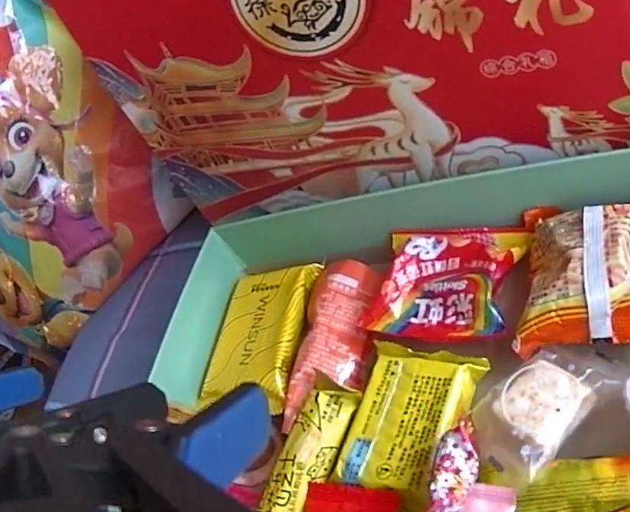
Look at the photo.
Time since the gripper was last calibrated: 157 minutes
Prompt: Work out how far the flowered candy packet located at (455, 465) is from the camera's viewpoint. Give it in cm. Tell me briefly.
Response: About 22.1 cm from the camera.

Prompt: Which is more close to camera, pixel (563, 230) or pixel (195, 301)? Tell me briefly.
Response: Pixel (563, 230) is nearer.

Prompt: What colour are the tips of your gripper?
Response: Blue

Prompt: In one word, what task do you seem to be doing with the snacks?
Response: Picking

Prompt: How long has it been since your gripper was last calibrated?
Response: 157 minutes

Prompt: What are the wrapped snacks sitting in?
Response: An open gift box

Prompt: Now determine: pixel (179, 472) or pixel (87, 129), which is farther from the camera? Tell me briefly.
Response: Pixel (87, 129) is deeper.

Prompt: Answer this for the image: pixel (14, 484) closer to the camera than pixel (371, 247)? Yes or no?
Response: yes

